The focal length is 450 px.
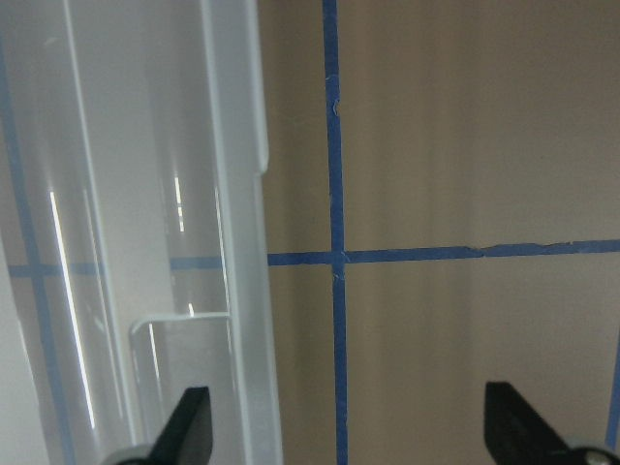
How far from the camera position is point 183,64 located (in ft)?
1.056

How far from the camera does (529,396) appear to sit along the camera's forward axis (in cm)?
38.7

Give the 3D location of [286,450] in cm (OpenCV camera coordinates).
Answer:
(-2.3, 19.2, 39.5)

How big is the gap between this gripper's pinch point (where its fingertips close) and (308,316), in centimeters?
20.8

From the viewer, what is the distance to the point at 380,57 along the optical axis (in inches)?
12.73

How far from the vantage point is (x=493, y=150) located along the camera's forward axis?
33.9 cm

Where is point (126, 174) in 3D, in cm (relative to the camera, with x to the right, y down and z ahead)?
(-13.9, -4.3, 33.9)

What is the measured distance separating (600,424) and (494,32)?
0.344m

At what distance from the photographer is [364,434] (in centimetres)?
39.3

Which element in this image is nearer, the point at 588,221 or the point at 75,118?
the point at 75,118

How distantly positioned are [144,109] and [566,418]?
432 millimetres

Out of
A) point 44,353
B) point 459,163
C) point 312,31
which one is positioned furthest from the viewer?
point 44,353

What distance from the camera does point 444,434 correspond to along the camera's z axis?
394 millimetres

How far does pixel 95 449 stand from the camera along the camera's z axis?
1.283 feet

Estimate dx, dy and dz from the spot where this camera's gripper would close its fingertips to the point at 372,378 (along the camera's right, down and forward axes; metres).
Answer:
(0.039, 0.066, 0.221)

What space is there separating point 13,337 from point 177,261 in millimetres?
152

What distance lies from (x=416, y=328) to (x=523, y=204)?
0.130m

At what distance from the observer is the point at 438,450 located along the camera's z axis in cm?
39.8

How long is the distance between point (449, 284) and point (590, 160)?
141 millimetres

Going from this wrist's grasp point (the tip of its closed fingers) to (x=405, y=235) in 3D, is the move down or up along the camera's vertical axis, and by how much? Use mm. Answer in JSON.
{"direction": "up", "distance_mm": 55}

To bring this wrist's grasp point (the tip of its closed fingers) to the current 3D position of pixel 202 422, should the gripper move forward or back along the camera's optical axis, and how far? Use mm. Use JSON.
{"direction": "back", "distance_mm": 25}

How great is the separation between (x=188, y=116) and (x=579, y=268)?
328 mm

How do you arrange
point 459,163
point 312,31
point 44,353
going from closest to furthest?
point 312,31 → point 459,163 → point 44,353

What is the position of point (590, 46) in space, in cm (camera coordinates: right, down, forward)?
(20.1, -13.4, 32.3)

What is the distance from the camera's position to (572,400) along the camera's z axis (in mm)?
388

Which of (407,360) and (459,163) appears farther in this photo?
(407,360)

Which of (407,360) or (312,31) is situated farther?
(407,360)
